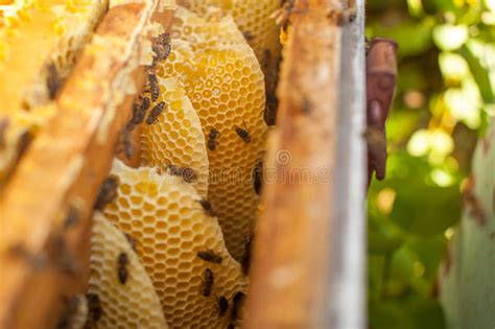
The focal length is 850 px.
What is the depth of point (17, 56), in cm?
34.5
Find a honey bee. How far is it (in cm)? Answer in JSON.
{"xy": [52, 81], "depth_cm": 35.1}
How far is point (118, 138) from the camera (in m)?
0.367
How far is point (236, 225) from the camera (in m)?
0.457
